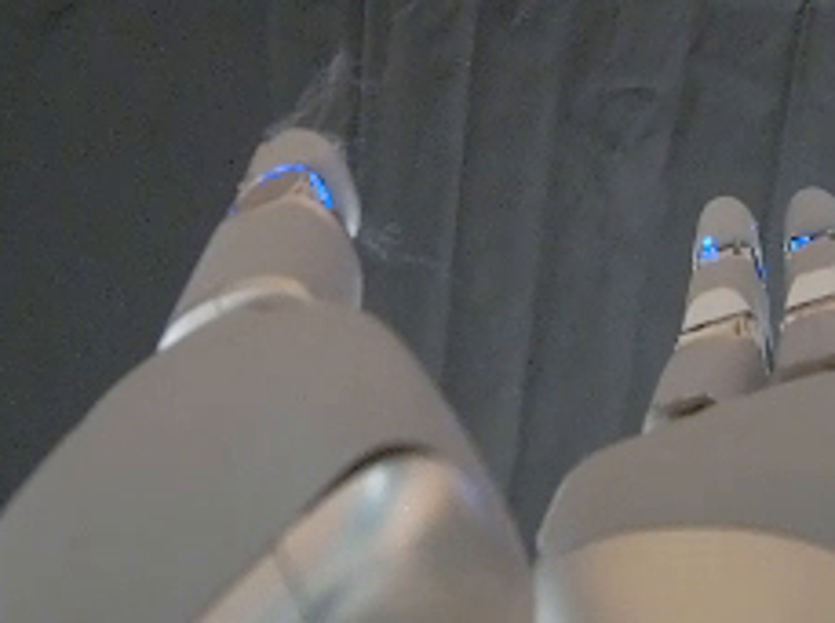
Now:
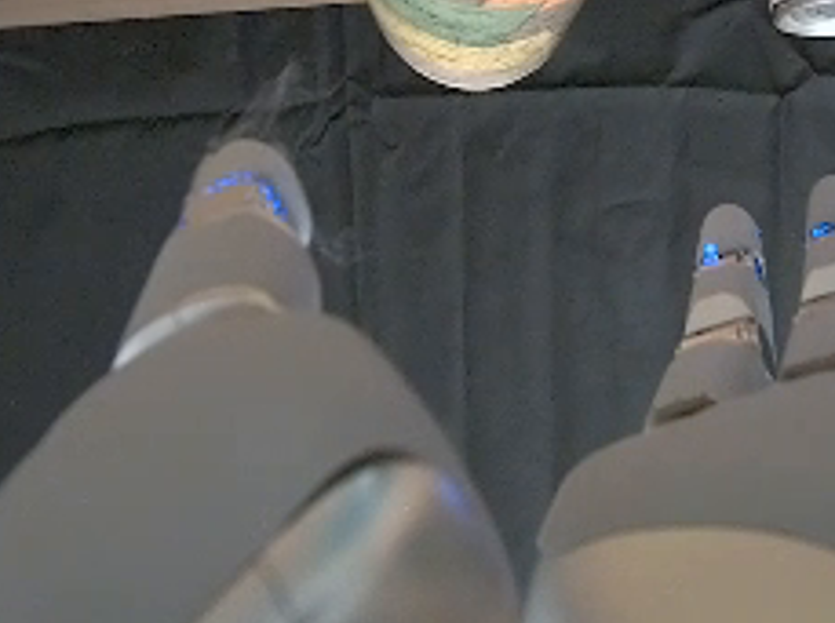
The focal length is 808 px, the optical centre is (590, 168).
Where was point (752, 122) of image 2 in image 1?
[773, 23]
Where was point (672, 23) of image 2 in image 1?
out of view
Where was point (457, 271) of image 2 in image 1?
[459, 132]
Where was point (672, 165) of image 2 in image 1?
[685, 56]
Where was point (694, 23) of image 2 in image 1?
out of view
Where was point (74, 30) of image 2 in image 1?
out of view
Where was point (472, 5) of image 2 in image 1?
out of view
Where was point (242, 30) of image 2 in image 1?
out of view
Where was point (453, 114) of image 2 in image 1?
out of view
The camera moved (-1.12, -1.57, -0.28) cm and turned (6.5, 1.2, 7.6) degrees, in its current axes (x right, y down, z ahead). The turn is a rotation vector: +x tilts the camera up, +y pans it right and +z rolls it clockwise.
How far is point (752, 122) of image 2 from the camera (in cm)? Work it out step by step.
Same point in image 1: (773, 23)
Lens distortion: small, but non-square pixels can throw off triangulation
Estimated depth ≈ 69.7 cm
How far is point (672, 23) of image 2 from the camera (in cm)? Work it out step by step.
Same point in image 1: out of view, so can't triangulate
Estimated depth ≈ 70.4 cm
